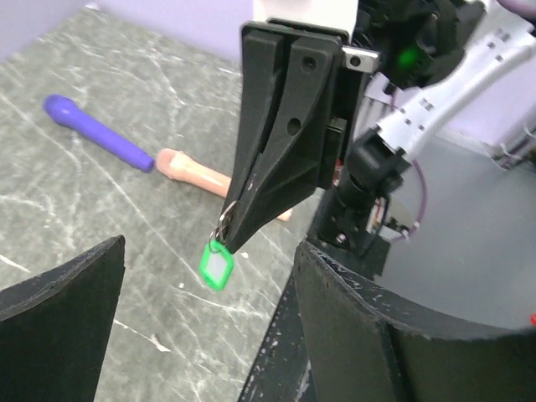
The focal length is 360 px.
**Should the operator aim the camera further right or left to push the purple handle out of the frame sooner?**
right

**Which side of the purple handle, right or left in the image, would need padding to protect it from a sideways knock against the green tag seen at (218, 261)?**
right

**If a robot cleared objects in order of distance from the camera, nearest first, would the green tag seen at (218, 261) be cleared before the purple handle?**
yes

**Cropping away the lower part of the picture bit by bit, which of the green tag seen at (218, 261) or the purple handle is the last to remain?**
the purple handle

